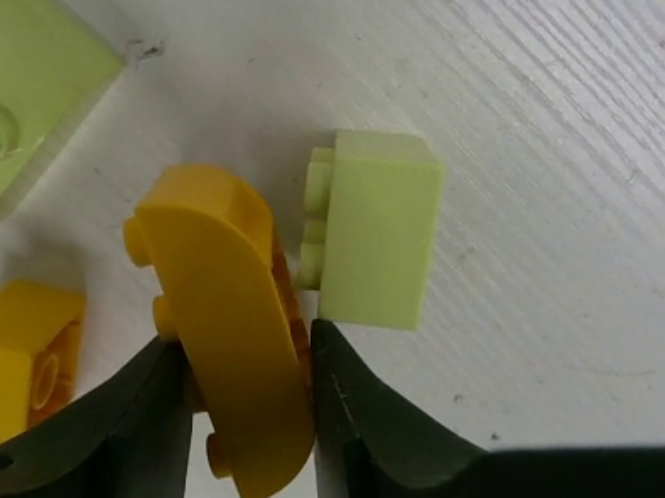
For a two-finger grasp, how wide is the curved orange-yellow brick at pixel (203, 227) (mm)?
23 millimeters
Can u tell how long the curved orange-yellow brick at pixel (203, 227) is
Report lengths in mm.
66 millimeters
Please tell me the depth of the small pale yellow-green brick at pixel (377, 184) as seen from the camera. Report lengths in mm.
117 millimeters
